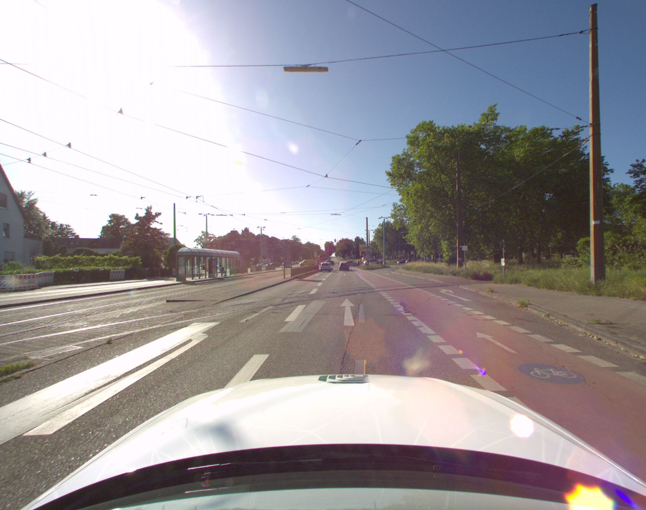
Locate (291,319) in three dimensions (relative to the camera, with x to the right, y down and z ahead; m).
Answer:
(-0.81, 1.67, 8.05)

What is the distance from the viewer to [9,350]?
569cm

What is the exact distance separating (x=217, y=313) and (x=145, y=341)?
2.98m

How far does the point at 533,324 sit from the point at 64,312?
45.7ft

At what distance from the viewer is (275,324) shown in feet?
24.2

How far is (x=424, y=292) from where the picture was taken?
13672 mm

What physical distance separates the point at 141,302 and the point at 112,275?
24.8 meters

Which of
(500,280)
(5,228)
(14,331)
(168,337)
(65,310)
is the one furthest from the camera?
(5,228)

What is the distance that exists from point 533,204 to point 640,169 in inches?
810

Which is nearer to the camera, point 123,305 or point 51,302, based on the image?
point 123,305

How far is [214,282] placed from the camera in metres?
25.3

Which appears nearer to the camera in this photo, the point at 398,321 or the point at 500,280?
the point at 398,321

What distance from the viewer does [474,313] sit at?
323 inches

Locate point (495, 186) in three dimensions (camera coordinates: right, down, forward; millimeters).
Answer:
(16266, -6369, 27931)

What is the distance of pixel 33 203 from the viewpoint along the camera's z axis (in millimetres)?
51381

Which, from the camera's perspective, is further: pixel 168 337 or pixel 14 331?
pixel 14 331

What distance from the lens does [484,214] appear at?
108 ft

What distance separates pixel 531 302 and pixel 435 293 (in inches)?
172

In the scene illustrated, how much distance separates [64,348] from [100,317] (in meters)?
3.81

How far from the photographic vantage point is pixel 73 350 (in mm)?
5702

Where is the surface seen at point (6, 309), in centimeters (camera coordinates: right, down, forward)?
(-1144, 196, 1170)

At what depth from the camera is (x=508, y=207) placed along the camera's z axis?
27.6 m

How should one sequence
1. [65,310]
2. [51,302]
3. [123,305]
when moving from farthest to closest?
[51,302]
[123,305]
[65,310]
